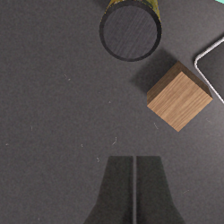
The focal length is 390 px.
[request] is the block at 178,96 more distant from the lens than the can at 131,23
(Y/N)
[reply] Y
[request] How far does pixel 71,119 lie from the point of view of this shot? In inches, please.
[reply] 20.2 inches
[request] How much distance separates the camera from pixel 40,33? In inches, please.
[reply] 18.5 inches
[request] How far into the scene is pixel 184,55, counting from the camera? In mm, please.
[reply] 465 millimetres
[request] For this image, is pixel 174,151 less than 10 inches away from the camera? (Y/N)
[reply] N
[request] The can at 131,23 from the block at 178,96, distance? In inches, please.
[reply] 5.8 inches
